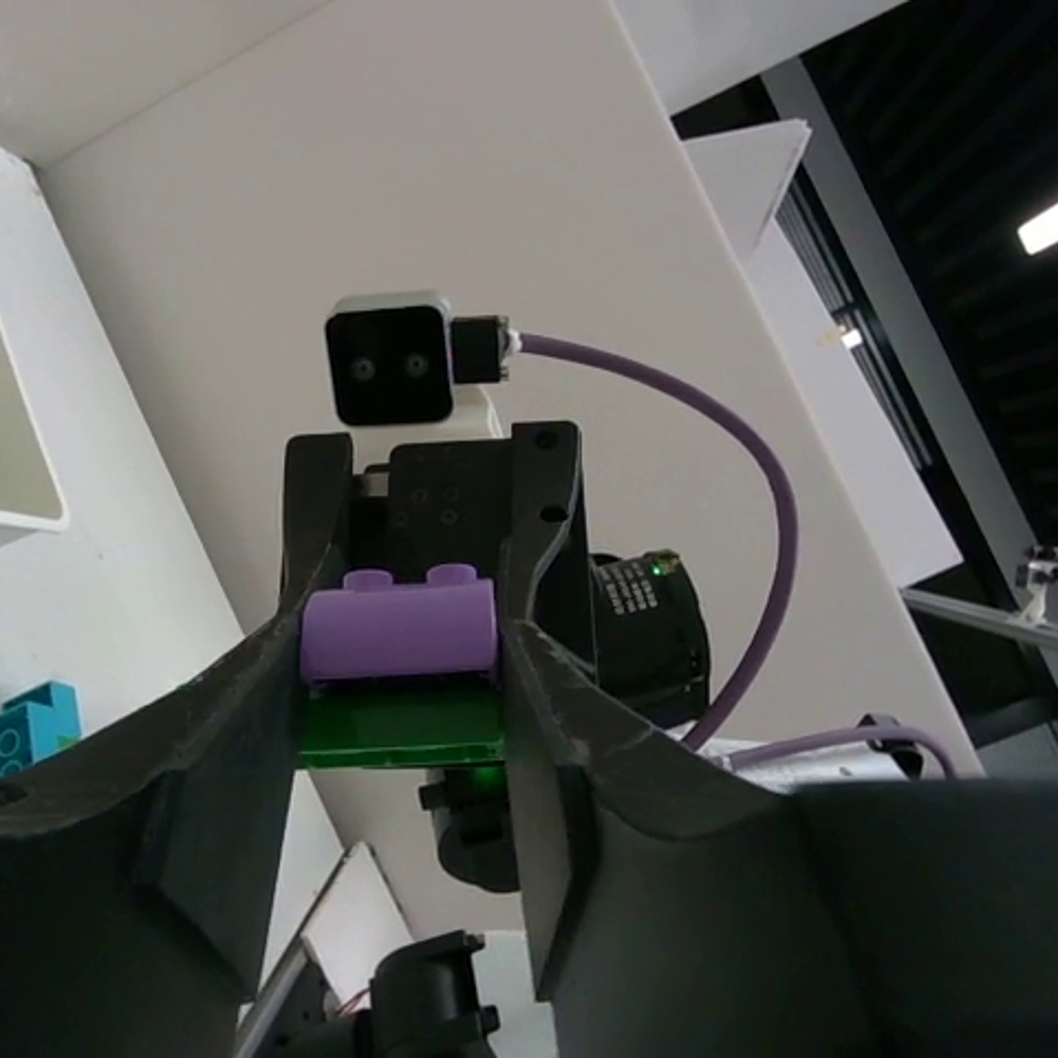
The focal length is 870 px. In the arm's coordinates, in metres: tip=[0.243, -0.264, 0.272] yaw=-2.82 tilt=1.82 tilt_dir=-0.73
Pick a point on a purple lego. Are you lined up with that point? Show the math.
Purple lego: at (375, 627)
Where the gripper would land if lowered vertically: (411, 634)
Gap right in the picture ≈ -0.006 m
Gap up in the picture ≈ -0.005 m
Picture right, in the arm's axes = (cos(yaw), sin(yaw)) = (cos(-2.82), sin(-2.82)) = (-0.949, -0.316)
Picture up, in the arm's axes = (-sin(yaw), cos(yaw)) = (0.316, -0.949)
Move = gap right × picture right + gap up × picture up = -0.006 × (-0.949, -0.316) + (-0.005) × (0.316, -0.949) = (0.004, 0.007) m
Target = tip + move = (0.243, -0.264) + (0.004, 0.007) = (0.247, -0.257) m
Length of the move = √(0.004² + 0.007²) = 0.008 m
Lined up (within 0.02 m)? 0.008 < 0.02, so yes
